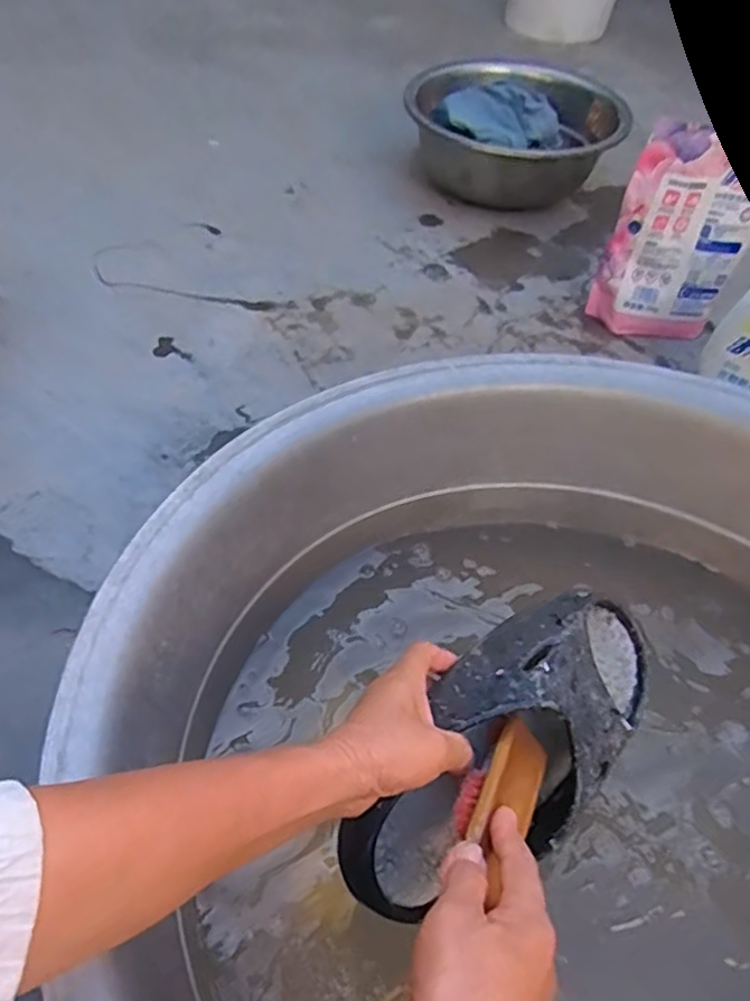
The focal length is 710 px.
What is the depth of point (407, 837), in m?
0.417
